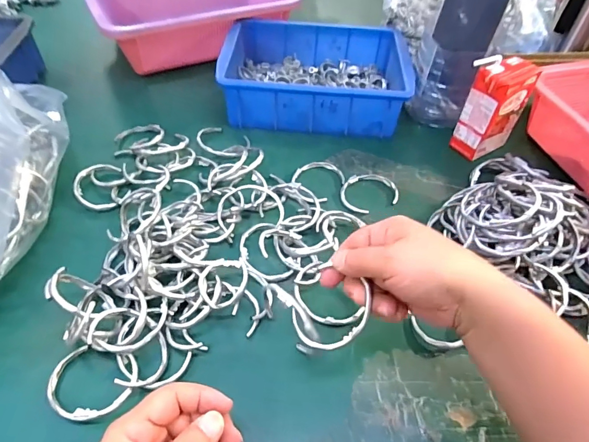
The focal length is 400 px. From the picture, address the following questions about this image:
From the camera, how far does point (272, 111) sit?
1.647 feet

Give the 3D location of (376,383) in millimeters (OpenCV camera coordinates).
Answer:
(67, 132, 321)

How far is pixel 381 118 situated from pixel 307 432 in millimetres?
368

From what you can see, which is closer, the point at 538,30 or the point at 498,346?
the point at 498,346

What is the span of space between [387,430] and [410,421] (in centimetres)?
1.9

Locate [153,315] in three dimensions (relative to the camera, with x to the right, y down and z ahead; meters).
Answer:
(-0.119, 0.080, 0.335)

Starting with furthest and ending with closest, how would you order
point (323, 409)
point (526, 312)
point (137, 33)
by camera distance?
point (137, 33), point (323, 409), point (526, 312)

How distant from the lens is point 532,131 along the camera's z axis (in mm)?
515

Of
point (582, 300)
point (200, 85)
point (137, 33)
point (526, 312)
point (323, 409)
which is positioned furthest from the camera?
point (200, 85)

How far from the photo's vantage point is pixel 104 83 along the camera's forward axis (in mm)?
586

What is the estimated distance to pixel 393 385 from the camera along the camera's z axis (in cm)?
32.1

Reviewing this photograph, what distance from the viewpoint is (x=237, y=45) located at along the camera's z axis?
560mm

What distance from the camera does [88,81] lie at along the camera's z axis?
1.938 ft

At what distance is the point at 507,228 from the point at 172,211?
1.072ft

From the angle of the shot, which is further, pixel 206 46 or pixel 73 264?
pixel 206 46

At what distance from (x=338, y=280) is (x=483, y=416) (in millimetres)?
154

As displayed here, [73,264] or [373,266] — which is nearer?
[373,266]

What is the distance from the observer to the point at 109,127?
1.723 ft

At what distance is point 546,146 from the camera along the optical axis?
49.9cm

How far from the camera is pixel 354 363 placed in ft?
1.085

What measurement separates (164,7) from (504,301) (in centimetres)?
71.6

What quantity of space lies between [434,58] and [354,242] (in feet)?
1.038

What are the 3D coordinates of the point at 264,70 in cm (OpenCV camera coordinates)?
(-4.5, -23.2, 61.0)
